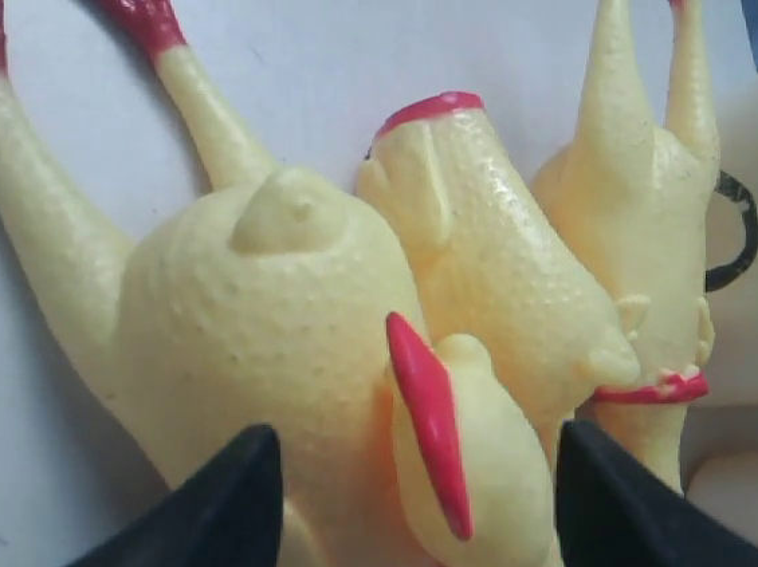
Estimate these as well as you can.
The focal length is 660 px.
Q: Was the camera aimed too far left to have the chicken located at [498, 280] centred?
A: yes
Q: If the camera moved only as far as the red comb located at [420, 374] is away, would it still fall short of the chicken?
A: yes
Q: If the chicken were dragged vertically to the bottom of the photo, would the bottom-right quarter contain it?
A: yes
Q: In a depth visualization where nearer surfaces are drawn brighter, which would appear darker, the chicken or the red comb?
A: the chicken
